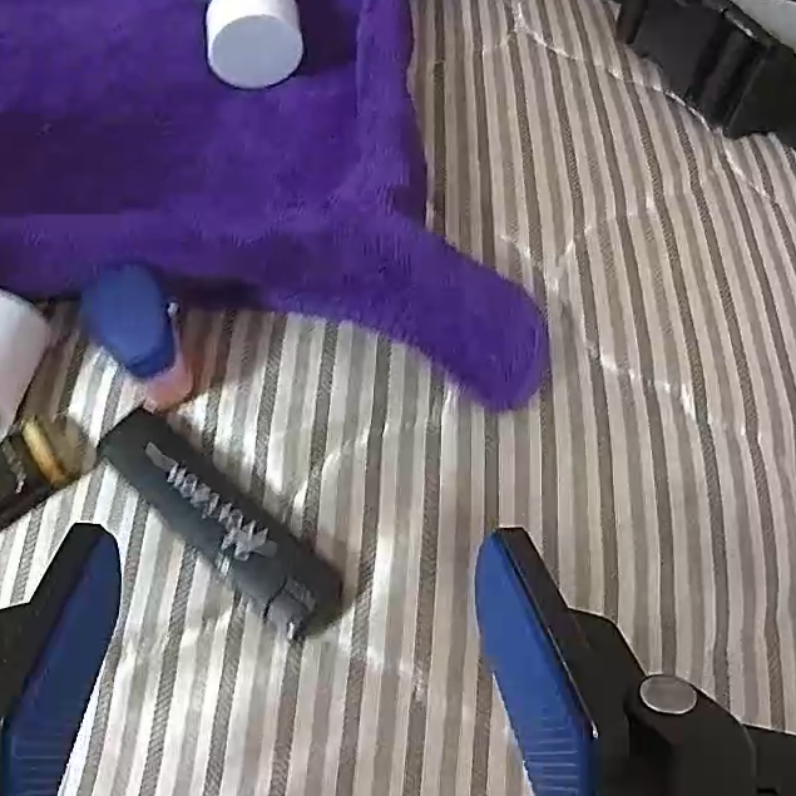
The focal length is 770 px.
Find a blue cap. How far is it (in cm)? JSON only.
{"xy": [125, 310], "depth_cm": 20.4}
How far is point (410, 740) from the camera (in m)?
0.168
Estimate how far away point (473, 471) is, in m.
0.203
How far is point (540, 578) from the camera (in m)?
0.098
